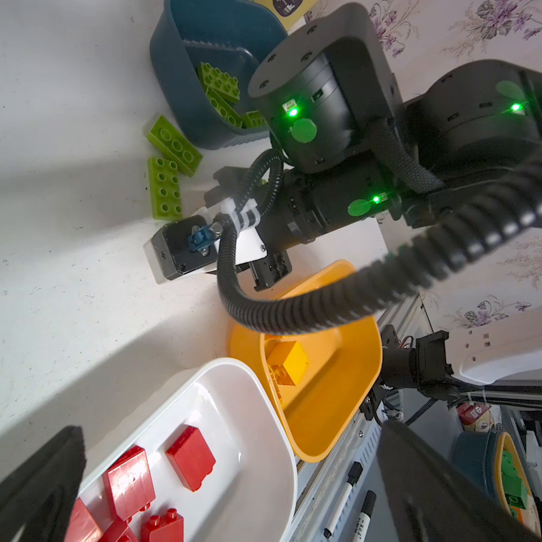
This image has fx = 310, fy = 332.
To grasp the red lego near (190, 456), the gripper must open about 3.5 cm.
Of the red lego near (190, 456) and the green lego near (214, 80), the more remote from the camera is the green lego.
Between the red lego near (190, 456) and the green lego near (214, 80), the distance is 41.8 cm.
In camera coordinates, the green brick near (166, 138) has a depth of 34.1 cm.
